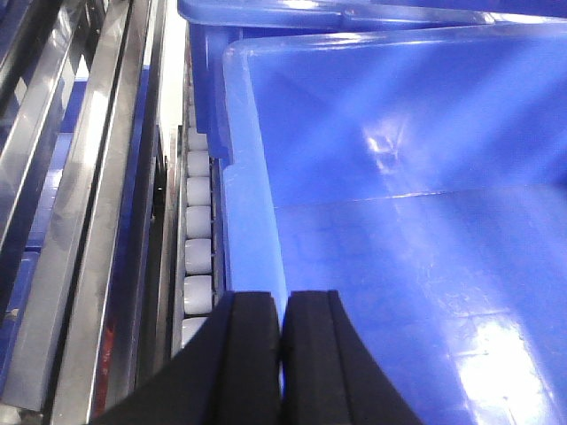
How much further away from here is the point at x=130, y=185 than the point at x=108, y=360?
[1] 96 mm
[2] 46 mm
1
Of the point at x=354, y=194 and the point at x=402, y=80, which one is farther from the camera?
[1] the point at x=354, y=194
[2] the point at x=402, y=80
1
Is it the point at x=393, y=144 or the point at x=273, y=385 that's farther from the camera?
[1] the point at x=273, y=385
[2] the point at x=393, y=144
2
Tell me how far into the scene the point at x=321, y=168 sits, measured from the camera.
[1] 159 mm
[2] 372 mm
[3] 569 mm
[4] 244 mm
2
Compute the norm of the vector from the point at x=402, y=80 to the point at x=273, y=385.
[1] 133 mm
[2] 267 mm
2
